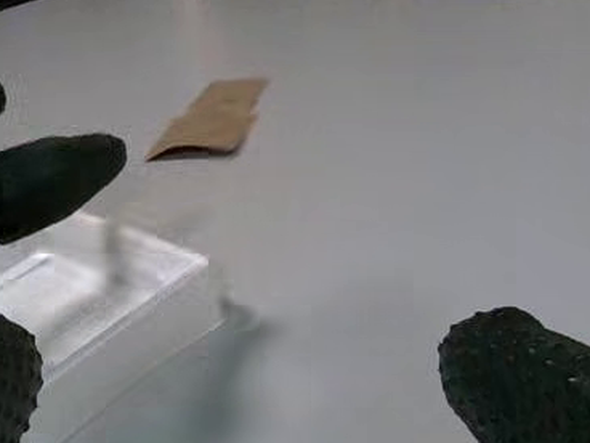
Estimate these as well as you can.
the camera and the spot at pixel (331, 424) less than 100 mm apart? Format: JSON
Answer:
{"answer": false}
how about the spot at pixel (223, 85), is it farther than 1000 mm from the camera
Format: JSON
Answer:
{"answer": false}
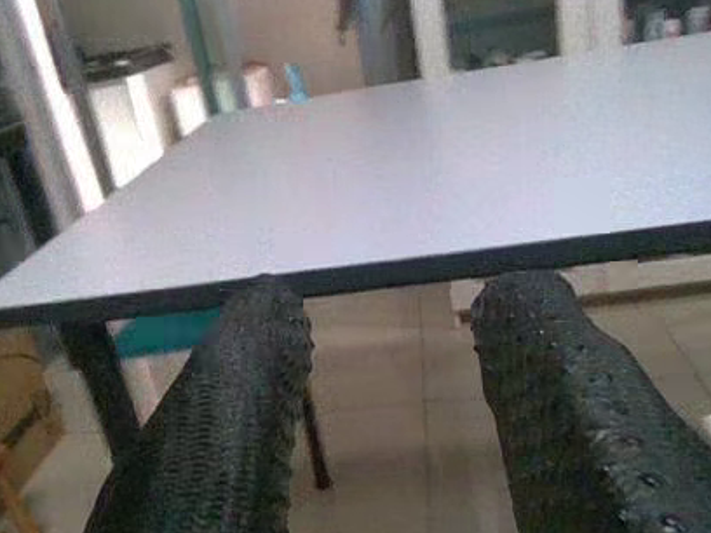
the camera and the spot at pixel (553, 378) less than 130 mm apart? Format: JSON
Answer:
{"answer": true}
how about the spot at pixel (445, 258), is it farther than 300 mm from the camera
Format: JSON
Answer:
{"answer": true}
